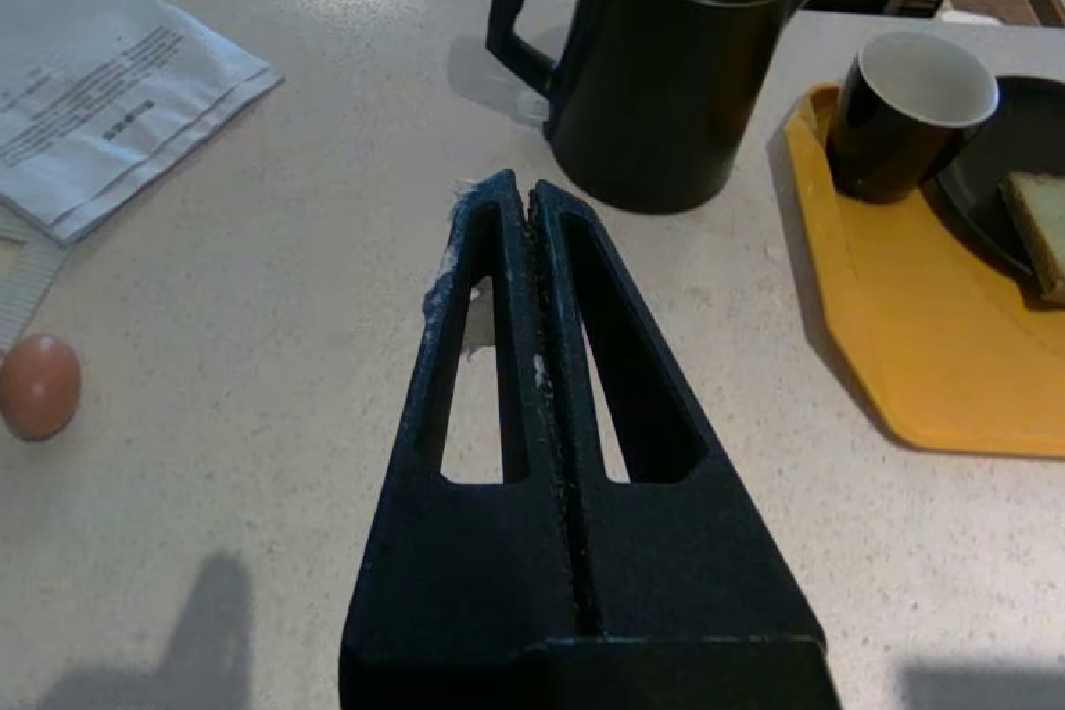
**Question:** Looking at the picture, what's the actual width of the mug at <904, 113>?
**Answer:** Measured across, the mug at <904, 113> comes to 12.0 centimeters.

**Question:** Looking at this photo, what's the depth of the mug at <904, 113>?
**Answer:** Seen from the camera, the mug at <904, 113> lies at a depth of 57.6 centimeters.

**Question:** how far is it the mug at <904, 113> to the kettle at <670, 42>
**Answer:** Going straight from the mug at <904, 113> to the kettle at <670, 42> covers 17.8 centimeters.

